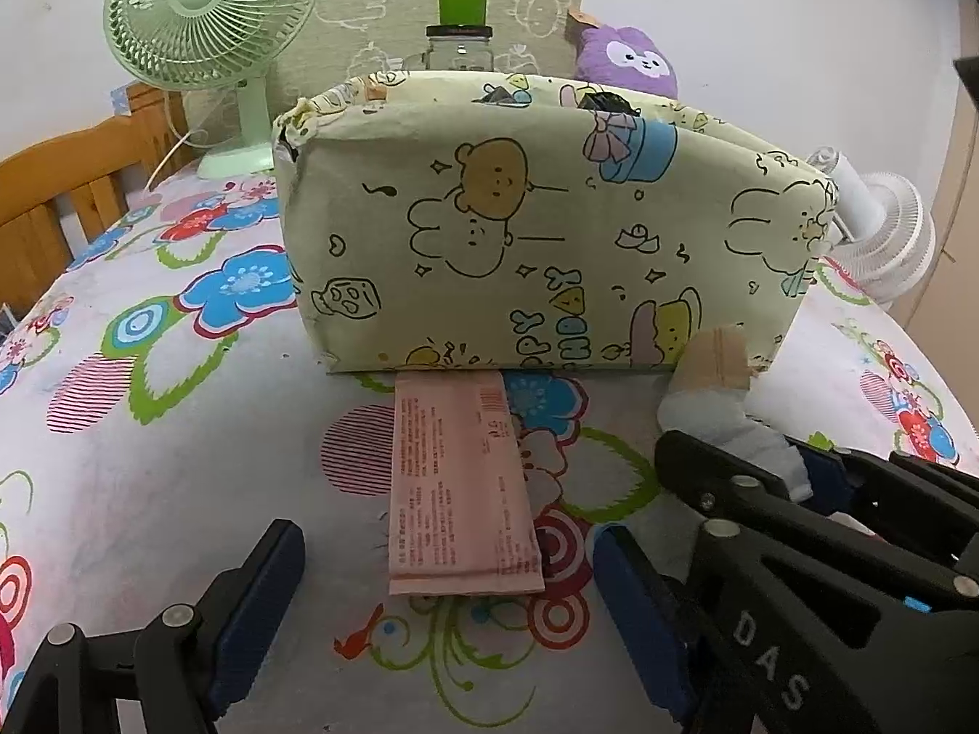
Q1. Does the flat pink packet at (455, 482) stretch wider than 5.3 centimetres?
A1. no

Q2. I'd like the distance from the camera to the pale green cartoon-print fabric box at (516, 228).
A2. It's roughly 12.0 centimetres from the lens.

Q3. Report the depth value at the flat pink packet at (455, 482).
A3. 12.5 centimetres, roughly.

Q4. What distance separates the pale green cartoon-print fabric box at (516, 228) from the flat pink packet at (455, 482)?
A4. Somewhere around 7.5 centimetres.

